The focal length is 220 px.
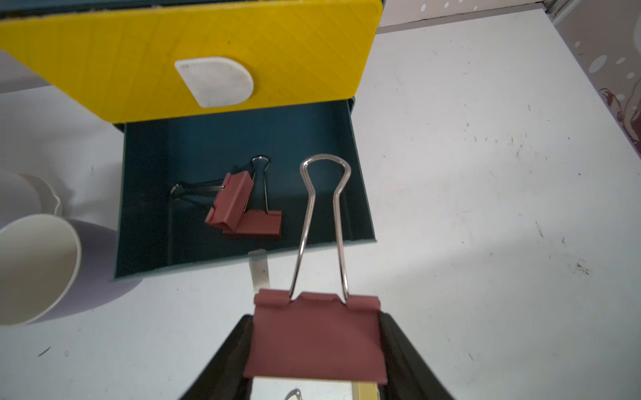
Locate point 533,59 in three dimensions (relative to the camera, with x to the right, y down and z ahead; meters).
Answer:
(0.389, -0.229, 0.401)

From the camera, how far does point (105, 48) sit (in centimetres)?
11.2

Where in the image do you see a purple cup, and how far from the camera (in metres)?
(93, 263), 0.195 metres

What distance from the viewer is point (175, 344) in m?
0.26

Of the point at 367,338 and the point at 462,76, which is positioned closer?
the point at 367,338

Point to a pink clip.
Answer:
[314,339]

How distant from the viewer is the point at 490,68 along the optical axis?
0.39 meters

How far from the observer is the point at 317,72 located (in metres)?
0.14

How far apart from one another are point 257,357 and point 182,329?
0.24 meters

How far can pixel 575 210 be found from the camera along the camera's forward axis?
32.6cm

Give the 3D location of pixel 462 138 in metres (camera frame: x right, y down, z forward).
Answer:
(0.227, -0.083, 0.350)

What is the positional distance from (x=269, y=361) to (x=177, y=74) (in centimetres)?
14.5

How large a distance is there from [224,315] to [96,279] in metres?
0.13

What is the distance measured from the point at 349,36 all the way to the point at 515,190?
1.152 feet

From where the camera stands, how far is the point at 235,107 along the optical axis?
159 millimetres

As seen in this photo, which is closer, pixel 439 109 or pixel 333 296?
pixel 333 296

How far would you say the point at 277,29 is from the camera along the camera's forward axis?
0.12m

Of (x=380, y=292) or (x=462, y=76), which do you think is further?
(x=462, y=76)

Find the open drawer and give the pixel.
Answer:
[208, 138]

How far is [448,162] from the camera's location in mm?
338
